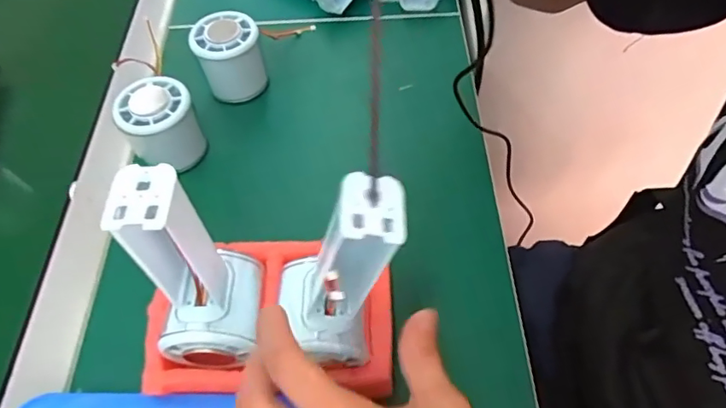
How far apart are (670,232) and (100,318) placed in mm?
427

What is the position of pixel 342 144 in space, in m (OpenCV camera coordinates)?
(-0.021, -0.061, 0.535)

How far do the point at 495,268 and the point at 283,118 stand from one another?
25.6 centimetres

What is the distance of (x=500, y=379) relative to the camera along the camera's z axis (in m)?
0.464

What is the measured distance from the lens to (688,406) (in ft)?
1.060

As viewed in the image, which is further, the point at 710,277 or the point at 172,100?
the point at 172,100

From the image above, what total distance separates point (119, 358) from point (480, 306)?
31.5 centimetres

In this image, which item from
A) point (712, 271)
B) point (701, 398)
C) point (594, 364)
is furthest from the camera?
point (594, 364)

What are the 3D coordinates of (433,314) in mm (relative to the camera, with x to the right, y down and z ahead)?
(36, 56, 263)

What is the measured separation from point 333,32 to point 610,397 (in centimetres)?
40.5

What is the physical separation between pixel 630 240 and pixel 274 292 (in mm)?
301

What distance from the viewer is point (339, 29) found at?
1.729ft

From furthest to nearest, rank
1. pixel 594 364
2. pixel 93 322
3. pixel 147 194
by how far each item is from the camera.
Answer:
pixel 594 364 > pixel 93 322 > pixel 147 194

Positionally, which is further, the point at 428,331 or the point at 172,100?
the point at 172,100

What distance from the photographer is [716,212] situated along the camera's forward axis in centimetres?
27.8

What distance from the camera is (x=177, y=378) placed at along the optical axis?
29.4 cm

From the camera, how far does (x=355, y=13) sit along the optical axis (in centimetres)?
52.8

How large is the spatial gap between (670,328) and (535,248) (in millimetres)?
200

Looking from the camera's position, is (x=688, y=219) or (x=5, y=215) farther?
(x=5, y=215)

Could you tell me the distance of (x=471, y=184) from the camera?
0.546m

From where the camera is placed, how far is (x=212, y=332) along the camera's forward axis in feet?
0.922

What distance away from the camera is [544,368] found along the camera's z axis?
456 millimetres

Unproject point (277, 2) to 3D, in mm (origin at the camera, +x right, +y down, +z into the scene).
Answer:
(-98, -231, 594)
